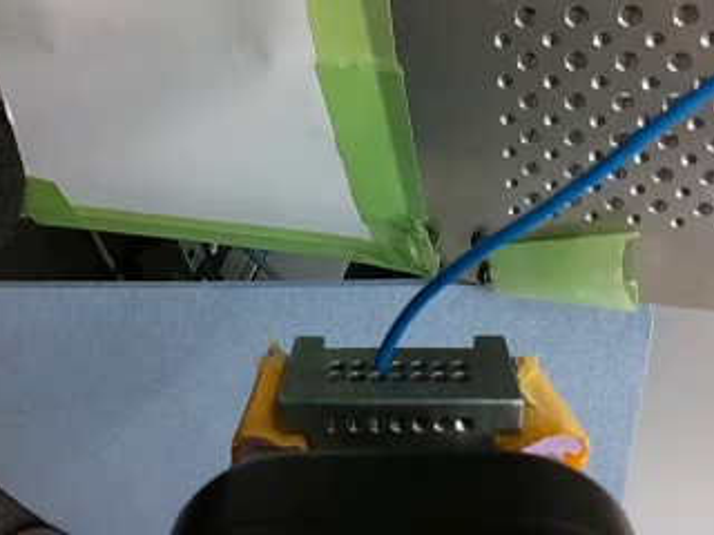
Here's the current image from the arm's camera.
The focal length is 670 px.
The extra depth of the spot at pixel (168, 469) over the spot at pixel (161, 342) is 0.128 meters.
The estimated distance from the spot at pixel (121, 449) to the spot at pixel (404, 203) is 0.395 meters.
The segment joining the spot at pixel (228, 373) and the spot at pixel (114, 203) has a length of 0.150 meters.
